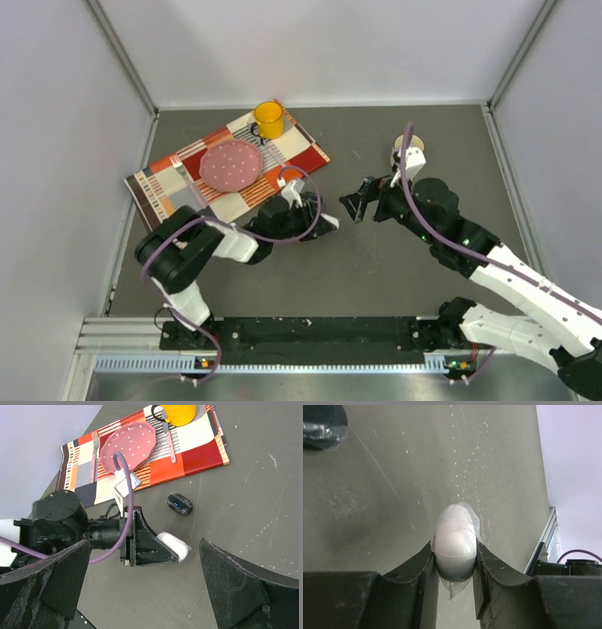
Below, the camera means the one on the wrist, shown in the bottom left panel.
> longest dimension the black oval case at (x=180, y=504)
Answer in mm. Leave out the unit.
66
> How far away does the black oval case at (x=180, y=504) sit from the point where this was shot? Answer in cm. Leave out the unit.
41.2
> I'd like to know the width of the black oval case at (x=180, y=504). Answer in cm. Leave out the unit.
3.9
